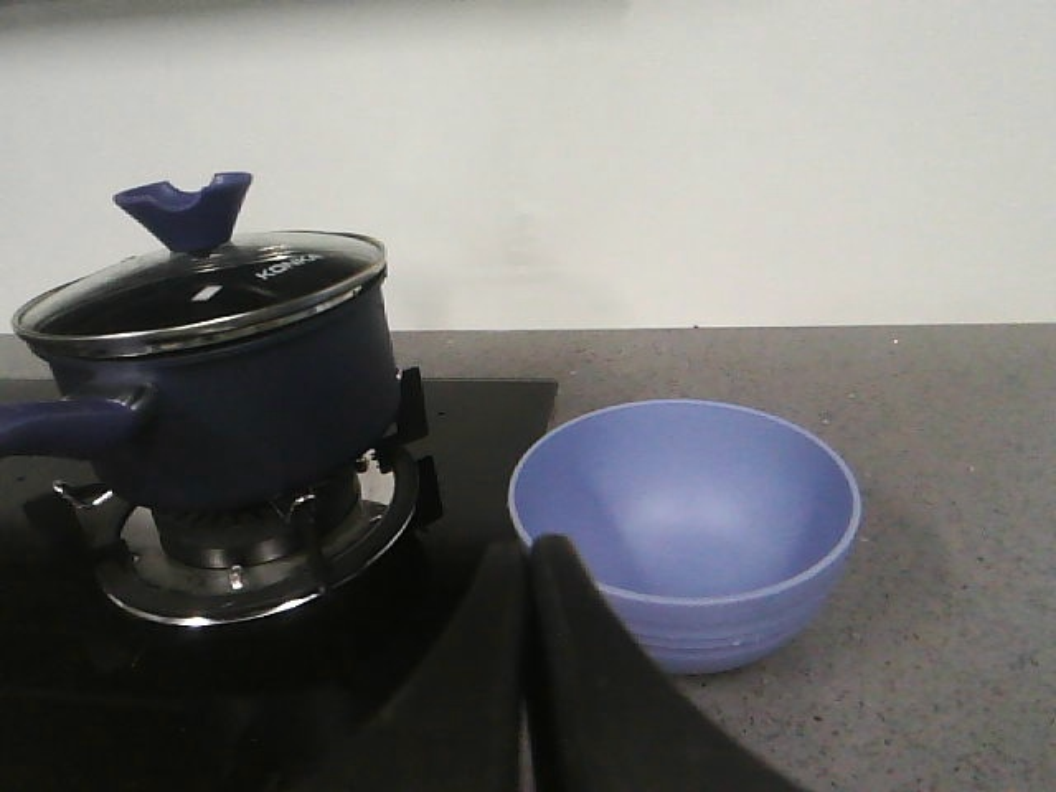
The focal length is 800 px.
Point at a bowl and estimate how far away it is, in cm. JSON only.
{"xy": [710, 515], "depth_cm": 42.5}
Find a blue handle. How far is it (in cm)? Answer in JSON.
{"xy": [188, 221], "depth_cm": 38.6}
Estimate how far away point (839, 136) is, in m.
0.591
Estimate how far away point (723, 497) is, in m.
0.424
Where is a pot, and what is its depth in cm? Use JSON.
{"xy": [225, 372], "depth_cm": 34.7}
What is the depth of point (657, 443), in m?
0.427
